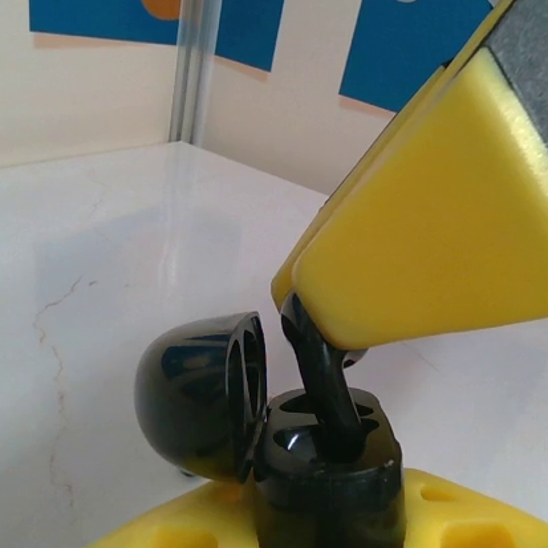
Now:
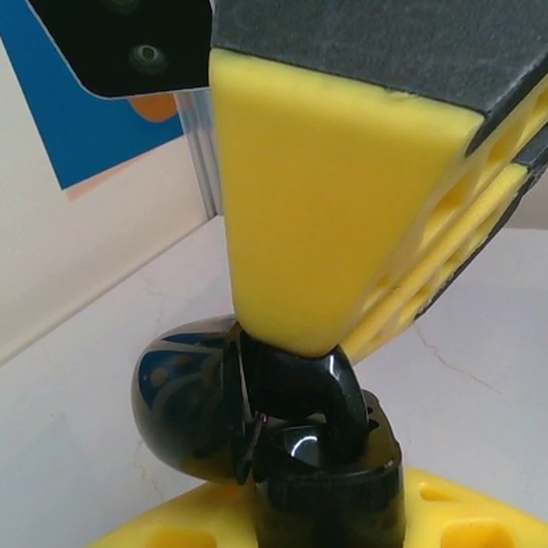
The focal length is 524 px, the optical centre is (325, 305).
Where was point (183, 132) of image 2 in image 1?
[177, 42]
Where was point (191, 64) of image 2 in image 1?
moved
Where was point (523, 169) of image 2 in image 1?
moved
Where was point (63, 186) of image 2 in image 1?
[32, 26]
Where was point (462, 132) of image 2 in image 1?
moved
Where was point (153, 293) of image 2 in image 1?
[94, 181]
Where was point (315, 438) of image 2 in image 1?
moved
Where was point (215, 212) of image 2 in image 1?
[179, 137]
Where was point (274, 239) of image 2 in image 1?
moved
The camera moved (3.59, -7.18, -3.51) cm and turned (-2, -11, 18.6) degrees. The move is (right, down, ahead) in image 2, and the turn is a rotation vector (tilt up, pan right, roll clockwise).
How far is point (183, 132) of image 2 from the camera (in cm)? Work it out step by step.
Match in image 1: (177, 42)
Lens distortion: small
With the camera's turn undone = (177, 42) rotated by (2, 11, -18.6) degrees = (203, 76)
Shift in y = 76 - 132 = -56 px
Pixels from centre = 76 - 305 = -229 px
Depth = (focal length * move down - pixels from centre * move ahead) / shift = (524 * (-7.18) - (-229) * (-3.51)) / (-56) = (-3762.32 - 803.79) / (-56) = -4566.11 / (-56) = 81.5 cm
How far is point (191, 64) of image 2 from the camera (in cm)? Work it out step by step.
Match in image 1: it moved, so can't triangulate
Depth ~ 13.6 cm
